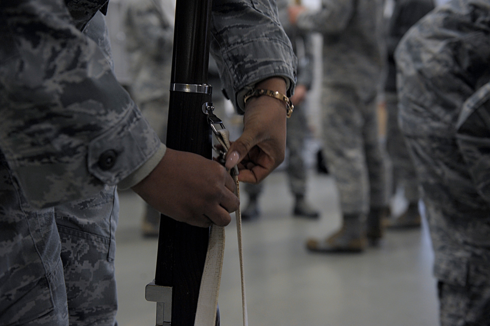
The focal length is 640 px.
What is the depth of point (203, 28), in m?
0.999
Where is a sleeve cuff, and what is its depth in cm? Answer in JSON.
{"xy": [143, 169], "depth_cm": 90.7}
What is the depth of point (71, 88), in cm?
87.3
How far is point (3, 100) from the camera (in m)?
0.864
